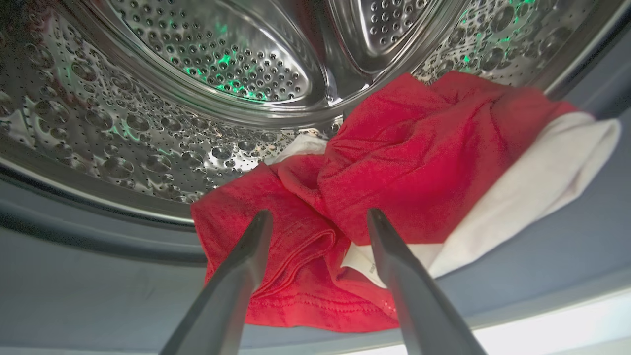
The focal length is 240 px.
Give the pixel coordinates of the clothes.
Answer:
[404, 158]

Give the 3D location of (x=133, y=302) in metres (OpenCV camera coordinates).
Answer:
(-0.087, 0.054, 0.111)

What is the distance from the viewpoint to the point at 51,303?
9.0cm

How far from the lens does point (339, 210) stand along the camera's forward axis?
12.8cm

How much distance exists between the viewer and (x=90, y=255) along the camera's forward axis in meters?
0.114

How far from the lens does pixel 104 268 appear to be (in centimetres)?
11.4

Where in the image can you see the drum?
(222, 58)

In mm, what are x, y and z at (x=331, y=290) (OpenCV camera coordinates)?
(7, 51, 124)

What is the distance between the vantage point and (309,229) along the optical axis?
127mm

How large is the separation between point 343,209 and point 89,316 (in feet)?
0.401

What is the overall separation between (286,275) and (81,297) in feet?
0.293

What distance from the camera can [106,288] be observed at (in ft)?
0.355

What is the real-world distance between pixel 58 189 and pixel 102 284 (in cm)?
5.8

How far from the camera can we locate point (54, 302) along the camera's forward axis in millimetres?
91

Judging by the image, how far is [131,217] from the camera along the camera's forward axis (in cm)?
14.0

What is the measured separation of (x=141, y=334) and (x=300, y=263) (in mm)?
78
